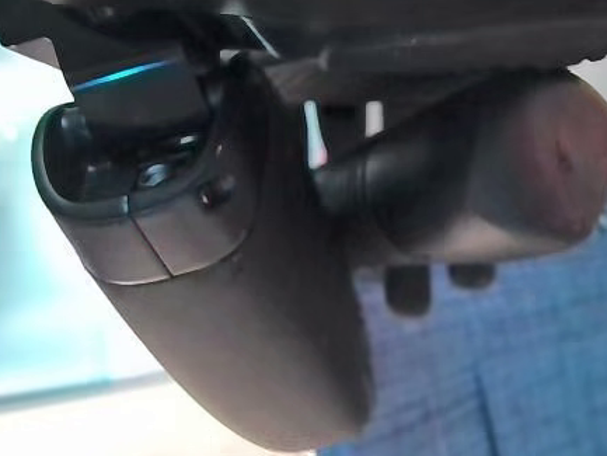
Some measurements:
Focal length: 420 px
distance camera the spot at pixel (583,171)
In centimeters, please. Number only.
7
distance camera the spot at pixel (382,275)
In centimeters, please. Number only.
13
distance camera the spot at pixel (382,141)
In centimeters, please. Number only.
10
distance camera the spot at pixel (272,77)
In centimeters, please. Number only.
8
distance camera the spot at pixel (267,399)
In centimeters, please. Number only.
8
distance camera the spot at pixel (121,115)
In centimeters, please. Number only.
6
